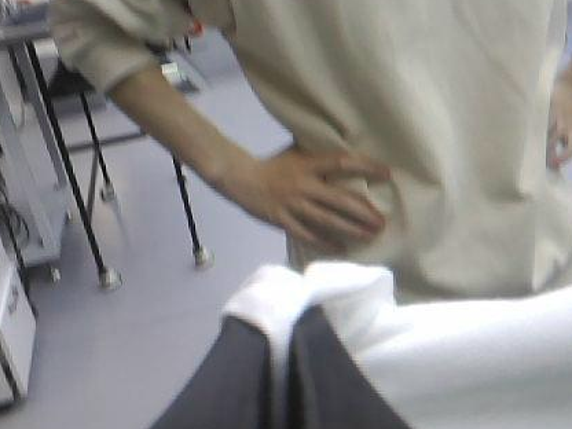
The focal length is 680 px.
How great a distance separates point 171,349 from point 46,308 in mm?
628

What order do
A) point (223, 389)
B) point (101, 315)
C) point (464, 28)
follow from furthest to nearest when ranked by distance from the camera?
1. point (101, 315)
2. point (464, 28)
3. point (223, 389)

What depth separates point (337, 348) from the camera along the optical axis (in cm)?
9.9

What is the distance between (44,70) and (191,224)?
858 millimetres

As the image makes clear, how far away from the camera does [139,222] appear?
3.077m

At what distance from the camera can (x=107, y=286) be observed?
102.03 inches

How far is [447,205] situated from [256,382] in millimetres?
557

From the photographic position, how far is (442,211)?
0.626m

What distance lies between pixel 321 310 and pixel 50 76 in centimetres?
280.4

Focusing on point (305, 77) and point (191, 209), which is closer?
point (305, 77)

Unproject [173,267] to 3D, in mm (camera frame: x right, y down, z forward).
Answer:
(-435, 205, 2652)

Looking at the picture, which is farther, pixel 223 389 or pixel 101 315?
pixel 101 315

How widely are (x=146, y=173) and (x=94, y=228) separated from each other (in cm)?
60.4

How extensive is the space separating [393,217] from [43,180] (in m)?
2.793

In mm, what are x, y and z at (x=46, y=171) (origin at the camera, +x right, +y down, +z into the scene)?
(-1131, -206, 3195)

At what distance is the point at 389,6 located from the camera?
582 mm

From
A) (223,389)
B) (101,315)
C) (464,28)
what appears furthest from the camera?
(101,315)

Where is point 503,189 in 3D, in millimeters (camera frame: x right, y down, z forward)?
(205, -24, 646)

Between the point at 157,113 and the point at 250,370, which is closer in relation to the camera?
the point at 250,370

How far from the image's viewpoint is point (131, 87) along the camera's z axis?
2.179 ft

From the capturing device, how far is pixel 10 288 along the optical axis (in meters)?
2.214

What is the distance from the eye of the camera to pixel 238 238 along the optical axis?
109.85 inches

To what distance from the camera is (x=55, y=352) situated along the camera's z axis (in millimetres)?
2266
